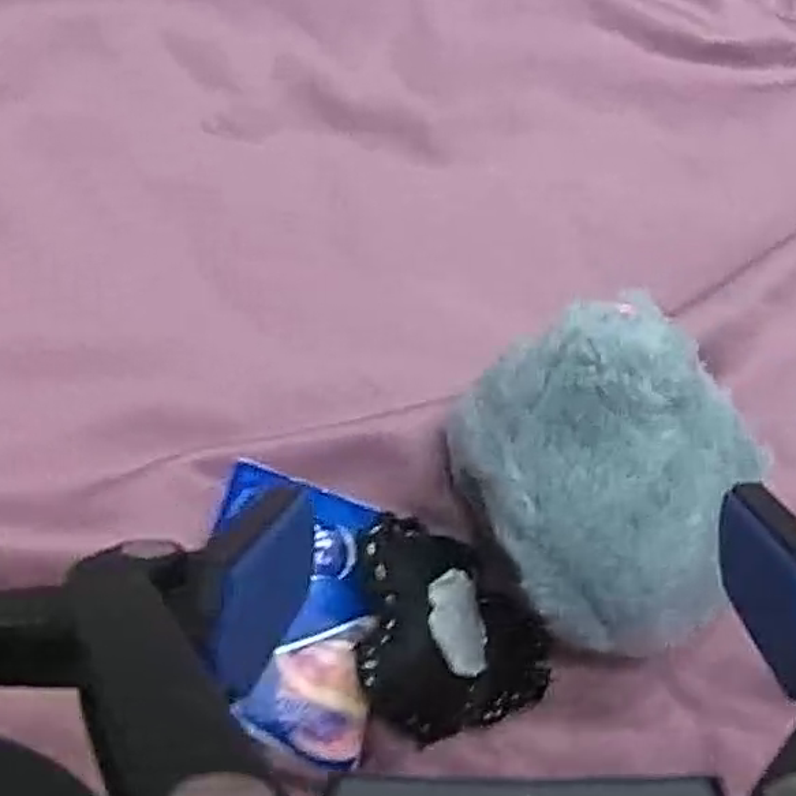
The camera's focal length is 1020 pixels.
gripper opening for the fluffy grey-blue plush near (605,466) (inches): 3
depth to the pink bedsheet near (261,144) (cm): 33
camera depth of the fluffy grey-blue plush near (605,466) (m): 0.23
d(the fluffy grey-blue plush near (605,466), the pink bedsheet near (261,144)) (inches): 7
